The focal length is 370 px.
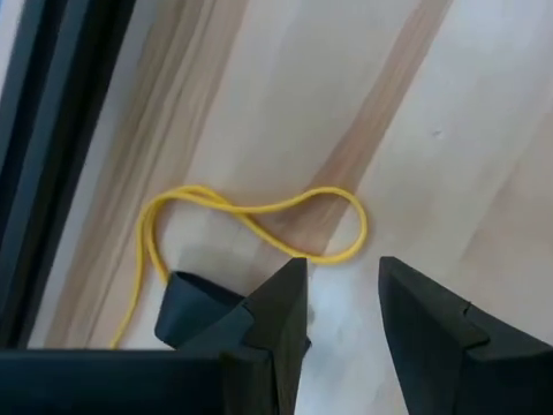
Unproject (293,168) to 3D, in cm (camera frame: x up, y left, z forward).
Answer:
(1.4, -0.6, 13.1)

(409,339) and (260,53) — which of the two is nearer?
(409,339)

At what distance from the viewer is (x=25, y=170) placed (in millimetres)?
132

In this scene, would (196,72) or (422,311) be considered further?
(196,72)

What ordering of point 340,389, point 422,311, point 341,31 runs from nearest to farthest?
point 422,311
point 341,31
point 340,389

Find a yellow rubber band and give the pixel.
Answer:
(250,221)

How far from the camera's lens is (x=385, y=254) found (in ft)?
0.430

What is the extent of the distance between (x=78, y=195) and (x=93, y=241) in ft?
0.061

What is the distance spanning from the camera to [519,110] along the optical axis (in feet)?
0.370

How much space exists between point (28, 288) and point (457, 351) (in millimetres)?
159

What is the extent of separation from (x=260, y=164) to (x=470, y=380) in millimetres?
96

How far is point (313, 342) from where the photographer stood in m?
0.144

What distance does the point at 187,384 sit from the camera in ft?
0.119

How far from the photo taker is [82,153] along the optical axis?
0.144 meters

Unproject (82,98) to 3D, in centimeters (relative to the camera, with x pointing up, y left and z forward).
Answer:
(3.6, 6.4, 13.1)

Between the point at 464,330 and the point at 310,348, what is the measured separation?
9.2 cm

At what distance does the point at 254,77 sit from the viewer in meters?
0.128

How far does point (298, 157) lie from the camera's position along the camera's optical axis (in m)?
0.130
